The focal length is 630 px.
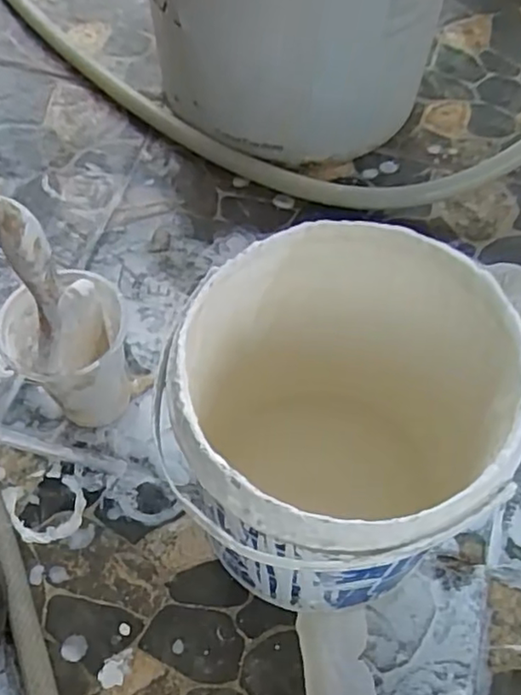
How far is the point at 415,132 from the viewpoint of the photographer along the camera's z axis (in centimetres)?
70.6

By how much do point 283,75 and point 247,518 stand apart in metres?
0.467

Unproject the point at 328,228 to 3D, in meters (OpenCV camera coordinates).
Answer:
(0.037, -0.059, 0.369)

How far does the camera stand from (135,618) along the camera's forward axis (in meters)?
0.419

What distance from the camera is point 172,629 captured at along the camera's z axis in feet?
1.355

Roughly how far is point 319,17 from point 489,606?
0.490 m

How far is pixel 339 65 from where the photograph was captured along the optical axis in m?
0.611

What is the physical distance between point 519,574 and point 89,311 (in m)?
0.361

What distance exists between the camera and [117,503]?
470 millimetres

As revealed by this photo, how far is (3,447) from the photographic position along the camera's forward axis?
496 mm

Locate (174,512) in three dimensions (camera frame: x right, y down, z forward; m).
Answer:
(-0.067, 0.130, 0.466)

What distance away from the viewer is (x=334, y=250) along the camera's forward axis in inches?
14.91

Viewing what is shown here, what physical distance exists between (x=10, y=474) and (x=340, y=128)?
43.0cm

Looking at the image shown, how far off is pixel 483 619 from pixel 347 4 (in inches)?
19.38

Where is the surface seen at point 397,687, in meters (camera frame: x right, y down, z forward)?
(0.094, 0.235, 0.390)

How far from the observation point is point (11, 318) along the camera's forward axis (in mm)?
450

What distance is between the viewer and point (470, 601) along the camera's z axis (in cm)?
42.5
